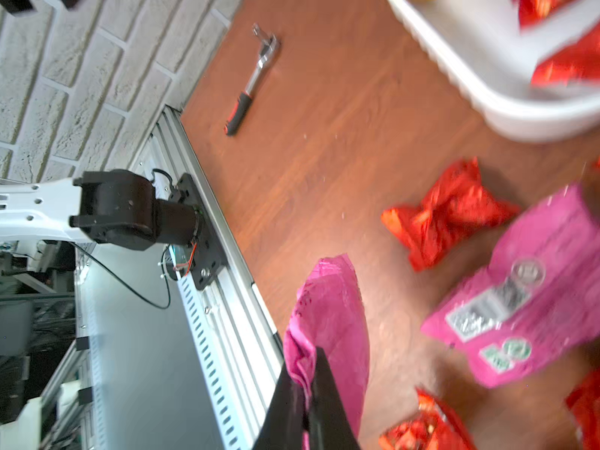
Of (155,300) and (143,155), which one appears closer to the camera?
(155,300)

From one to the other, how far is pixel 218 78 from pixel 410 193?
39.8 centimetres

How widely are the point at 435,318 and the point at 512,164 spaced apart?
12.4 cm

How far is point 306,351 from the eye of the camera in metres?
0.082

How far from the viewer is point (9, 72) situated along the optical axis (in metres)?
0.422

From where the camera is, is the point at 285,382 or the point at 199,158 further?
the point at 199,158

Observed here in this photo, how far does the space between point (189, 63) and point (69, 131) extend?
0.886 feet

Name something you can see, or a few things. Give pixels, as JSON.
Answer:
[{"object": "pink foil sachet", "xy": [330, 308]}]

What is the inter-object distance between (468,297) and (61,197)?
16.67 inches

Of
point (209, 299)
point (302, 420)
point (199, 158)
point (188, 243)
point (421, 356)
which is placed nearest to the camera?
point (302, 420)

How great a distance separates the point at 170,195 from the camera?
0.472m

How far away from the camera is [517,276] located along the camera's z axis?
0.149 metres

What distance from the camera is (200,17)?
1.600 feet

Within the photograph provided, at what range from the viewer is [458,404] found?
18.7cm

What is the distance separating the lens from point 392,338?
0.221 meters

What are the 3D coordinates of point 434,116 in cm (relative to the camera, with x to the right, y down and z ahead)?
(12.3, -9.3, 22.5)

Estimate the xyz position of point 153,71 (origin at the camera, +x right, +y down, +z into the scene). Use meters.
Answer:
(-0.293, -0.287, 0.510)

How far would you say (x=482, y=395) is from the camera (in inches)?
7.04
